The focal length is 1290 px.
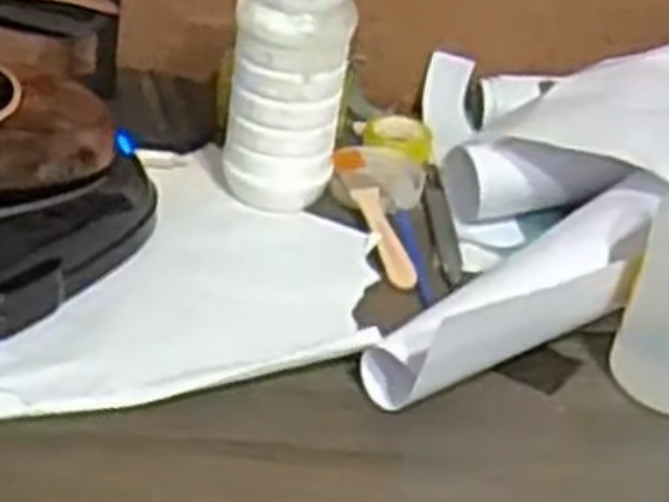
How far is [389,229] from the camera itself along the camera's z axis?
891 mm

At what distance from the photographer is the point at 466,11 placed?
1.06 m

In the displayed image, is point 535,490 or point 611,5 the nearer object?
point 535,490

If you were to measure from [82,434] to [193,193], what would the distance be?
252 millimetres

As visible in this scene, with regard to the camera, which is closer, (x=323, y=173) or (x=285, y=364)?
(x=285, y=364)

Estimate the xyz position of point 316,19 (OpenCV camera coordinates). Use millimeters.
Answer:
(-12, -152, 847)

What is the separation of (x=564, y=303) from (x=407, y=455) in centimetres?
13.9

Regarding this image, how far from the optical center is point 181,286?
0.82 m

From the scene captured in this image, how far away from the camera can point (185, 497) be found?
26.88 inches

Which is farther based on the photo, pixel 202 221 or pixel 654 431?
pixel 202 221

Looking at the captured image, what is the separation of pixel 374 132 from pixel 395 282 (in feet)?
0.58

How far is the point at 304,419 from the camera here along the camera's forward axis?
74.7 centimetres

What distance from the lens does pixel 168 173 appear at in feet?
3.05

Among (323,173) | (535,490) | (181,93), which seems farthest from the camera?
(181,93)

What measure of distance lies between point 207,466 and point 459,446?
14.9 centimetres

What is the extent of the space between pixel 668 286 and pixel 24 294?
37.8 cm

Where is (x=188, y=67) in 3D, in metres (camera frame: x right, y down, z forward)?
(-0.120, -0.151, 1.052)

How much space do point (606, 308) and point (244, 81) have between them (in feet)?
0.91

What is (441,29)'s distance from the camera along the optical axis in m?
1.06

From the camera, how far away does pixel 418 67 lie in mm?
1069

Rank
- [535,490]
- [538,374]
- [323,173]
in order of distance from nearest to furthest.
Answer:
[535,490]
[538,374]
[323,173]

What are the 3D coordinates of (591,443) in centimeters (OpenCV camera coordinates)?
(15.0, 11.2, 76.9)

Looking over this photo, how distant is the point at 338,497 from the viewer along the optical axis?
27.73 inches
